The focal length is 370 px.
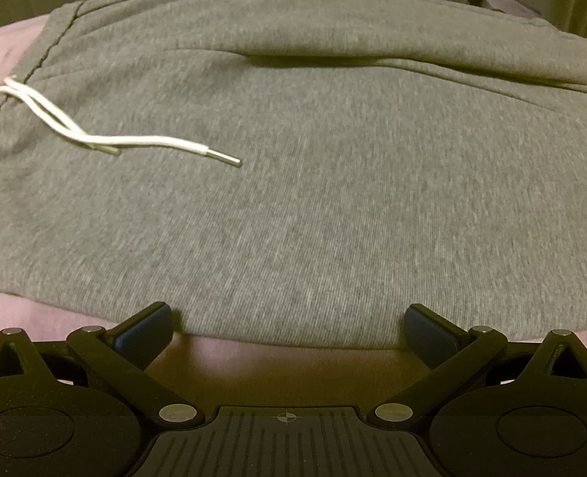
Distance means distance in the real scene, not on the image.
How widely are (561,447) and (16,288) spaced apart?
0.777 feet

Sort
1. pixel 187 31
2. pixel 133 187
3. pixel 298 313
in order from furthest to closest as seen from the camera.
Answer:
pixel 187 31, pixel 133 187, pixel 298 313

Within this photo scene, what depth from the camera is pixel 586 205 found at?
21.3 centimetres

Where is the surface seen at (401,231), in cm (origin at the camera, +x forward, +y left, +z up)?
(19.4, -5.9, 0.4)

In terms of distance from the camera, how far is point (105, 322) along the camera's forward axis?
0.16m

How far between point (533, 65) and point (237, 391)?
35.9cm

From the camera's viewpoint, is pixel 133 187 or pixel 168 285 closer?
pixel 168 285

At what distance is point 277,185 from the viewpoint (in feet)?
0.67

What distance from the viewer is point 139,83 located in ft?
0.74

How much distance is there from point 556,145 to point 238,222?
264 mm

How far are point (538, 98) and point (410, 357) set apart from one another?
0.27 m

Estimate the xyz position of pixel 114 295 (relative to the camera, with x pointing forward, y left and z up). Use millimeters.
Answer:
(167, 89, -29)

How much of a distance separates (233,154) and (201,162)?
0.02 meters

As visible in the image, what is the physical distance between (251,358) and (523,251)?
0.17 meters

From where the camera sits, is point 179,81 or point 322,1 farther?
point 322,1

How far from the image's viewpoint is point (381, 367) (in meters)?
0.16

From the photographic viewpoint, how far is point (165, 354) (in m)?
0.16

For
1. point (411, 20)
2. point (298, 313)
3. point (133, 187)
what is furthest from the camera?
point (411, 20)

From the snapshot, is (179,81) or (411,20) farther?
(411,20)

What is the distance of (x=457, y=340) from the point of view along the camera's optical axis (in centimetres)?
10.2

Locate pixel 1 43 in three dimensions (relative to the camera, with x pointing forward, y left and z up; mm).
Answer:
(335, 411, 269)

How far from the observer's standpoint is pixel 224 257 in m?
0.18

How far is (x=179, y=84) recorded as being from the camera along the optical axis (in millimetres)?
223
